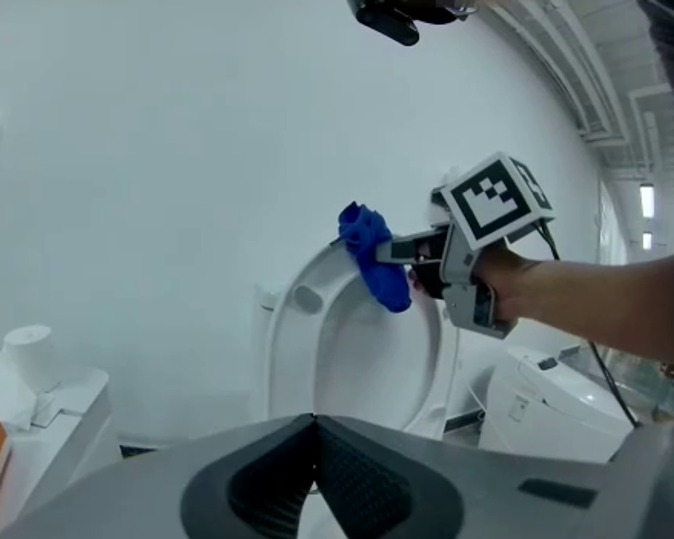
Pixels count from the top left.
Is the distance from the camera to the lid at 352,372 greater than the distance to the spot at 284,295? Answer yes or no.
Yes
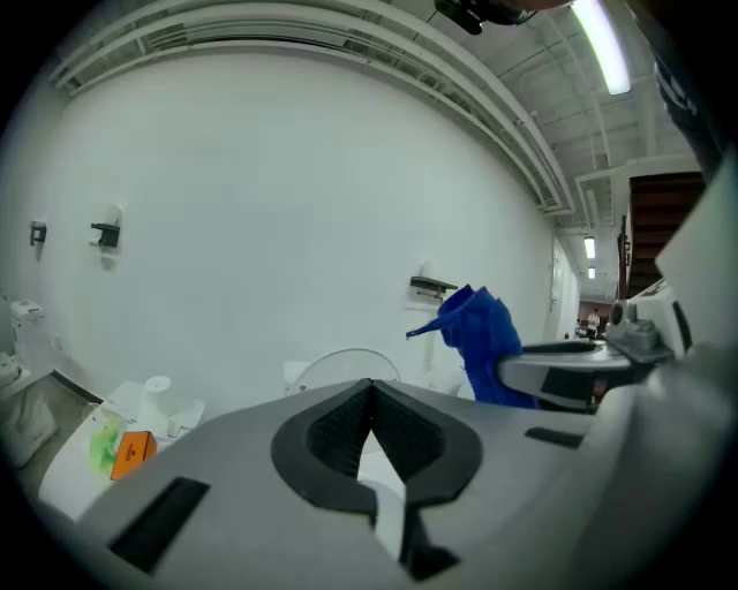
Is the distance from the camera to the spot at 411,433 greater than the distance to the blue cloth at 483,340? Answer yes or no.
No
